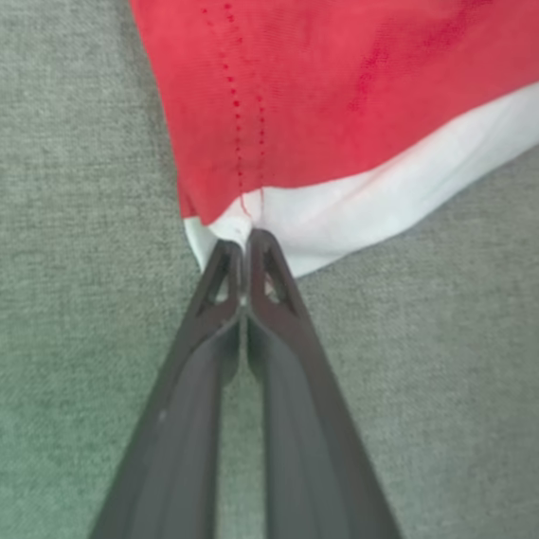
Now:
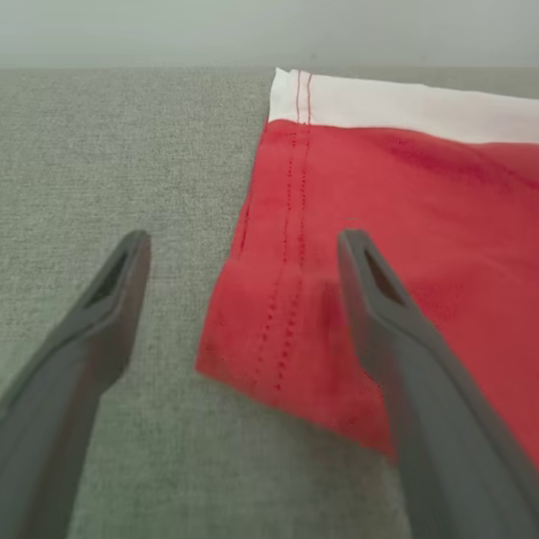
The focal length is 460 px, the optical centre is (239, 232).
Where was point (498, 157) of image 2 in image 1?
out of view
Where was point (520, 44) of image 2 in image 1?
out of view
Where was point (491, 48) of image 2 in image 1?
out of view
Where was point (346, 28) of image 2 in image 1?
out of view
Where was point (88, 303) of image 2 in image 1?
on the gripper
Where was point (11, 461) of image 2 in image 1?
on the gripper
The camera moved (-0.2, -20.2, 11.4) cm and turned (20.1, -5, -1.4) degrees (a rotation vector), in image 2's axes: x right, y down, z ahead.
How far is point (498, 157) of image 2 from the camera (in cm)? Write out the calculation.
In image 1: out of view, so can't triangulate
Depth ~ 16.2 cm
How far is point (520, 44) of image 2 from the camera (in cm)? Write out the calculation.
In image 1: out of view, so can't triangulate
Depth ~ 40.9 cm
